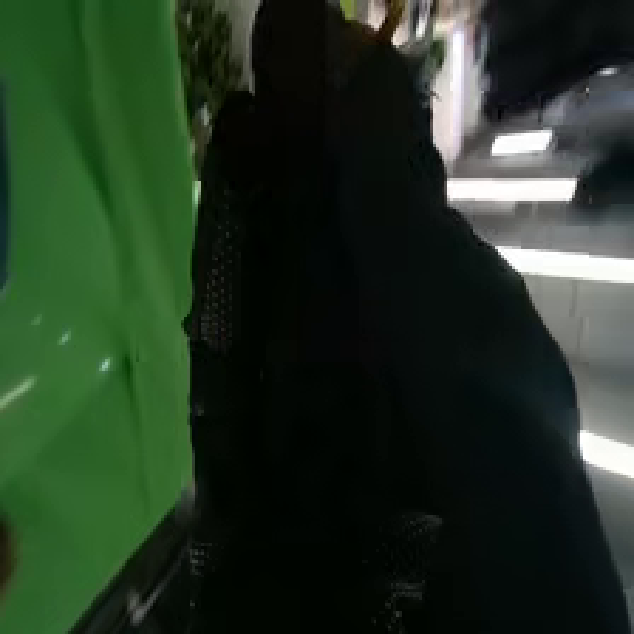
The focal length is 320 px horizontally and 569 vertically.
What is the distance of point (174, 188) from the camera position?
4.383ft

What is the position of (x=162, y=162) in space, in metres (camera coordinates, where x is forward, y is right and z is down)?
(1.288, -0.638, -0.347)

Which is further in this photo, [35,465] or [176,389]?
[176,389]

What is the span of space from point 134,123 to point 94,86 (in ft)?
0.489

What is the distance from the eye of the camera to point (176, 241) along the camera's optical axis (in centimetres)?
138.1

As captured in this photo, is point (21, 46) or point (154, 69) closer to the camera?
point (21, 46)

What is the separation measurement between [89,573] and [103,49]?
1.094 metres

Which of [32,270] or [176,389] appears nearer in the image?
[32,270]

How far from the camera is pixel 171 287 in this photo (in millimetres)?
1396

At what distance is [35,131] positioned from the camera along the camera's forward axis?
3.165ft

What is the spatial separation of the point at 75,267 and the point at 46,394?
0.859 ft

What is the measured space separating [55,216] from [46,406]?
0.369 metres

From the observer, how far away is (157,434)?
4.661 feet

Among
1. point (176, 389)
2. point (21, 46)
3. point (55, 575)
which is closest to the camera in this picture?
point (21, 46)

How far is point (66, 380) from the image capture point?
3.726 ft

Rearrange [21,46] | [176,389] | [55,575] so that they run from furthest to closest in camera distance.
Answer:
[176,389]
[55,575]
[21,46]

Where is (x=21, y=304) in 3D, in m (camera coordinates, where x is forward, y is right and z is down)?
(1.012, -0.955, -0.019)

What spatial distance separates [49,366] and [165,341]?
40.7 centimetres

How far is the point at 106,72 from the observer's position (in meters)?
1.075

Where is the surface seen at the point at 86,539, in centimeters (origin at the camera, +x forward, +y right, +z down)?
(122.1, -90.2, 48.7)

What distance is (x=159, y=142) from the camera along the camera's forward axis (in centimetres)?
127.2

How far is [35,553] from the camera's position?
109.4 cm

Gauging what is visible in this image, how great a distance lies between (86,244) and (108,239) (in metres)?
0.076
